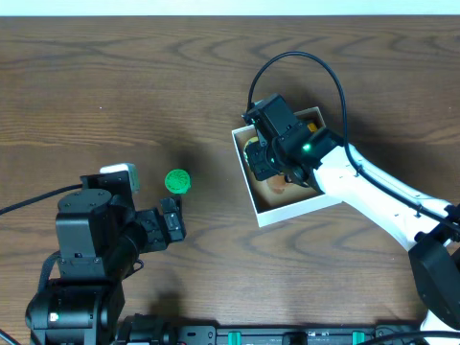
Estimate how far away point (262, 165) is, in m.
0.765
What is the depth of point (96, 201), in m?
0.485
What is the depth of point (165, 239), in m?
0.603
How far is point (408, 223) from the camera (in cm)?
47.9
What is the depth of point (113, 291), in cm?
46.7
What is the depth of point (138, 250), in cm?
57.2
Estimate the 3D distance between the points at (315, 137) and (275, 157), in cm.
11.6
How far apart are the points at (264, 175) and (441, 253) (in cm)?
37.9
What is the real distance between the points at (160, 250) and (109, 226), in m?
0.129
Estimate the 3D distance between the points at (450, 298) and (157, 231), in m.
0.373
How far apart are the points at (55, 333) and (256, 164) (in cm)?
41.7
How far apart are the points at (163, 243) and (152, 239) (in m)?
0.016
